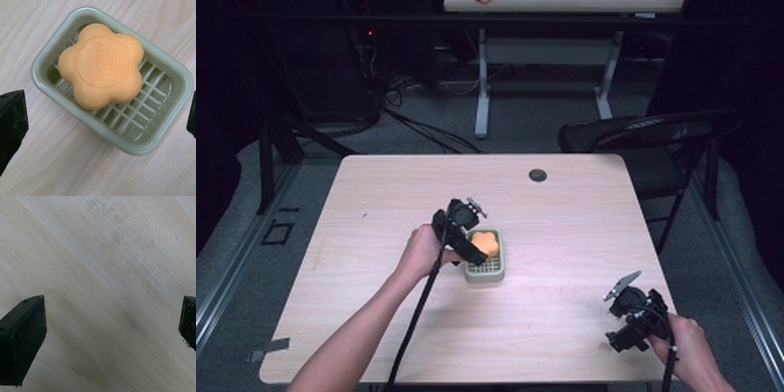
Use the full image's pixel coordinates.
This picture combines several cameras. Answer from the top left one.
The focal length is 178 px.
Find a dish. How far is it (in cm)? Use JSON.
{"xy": [162, 69], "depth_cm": 15.0}
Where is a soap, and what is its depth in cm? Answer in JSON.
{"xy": [100, 66], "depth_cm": 11.9}
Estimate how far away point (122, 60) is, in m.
0.119
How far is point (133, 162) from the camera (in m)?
0.167
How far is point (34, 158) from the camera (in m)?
0.171
